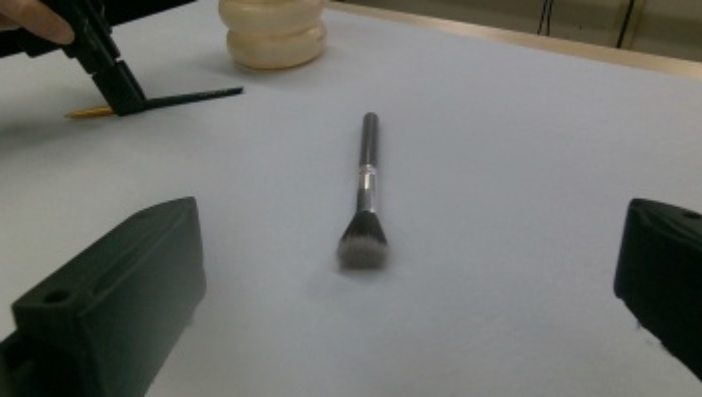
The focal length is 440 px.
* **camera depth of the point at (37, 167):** 31.9 centimetres
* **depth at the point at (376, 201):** 25.4 centimetres
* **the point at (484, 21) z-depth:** 148.5 centimetres
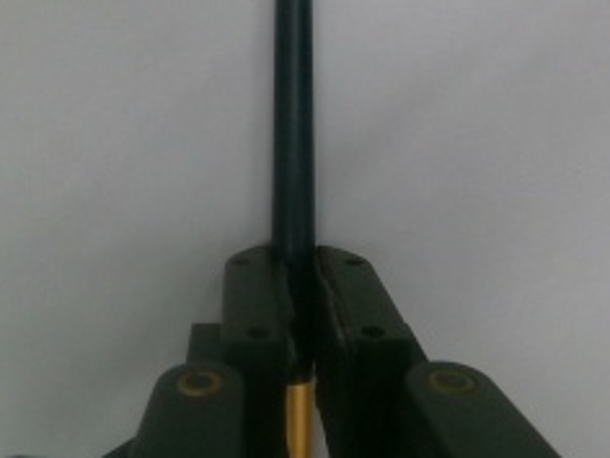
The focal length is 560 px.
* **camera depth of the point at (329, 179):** 10.8 centimetres
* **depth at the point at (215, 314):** 10.6 centimetres
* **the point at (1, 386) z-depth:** 9.9 centimetres
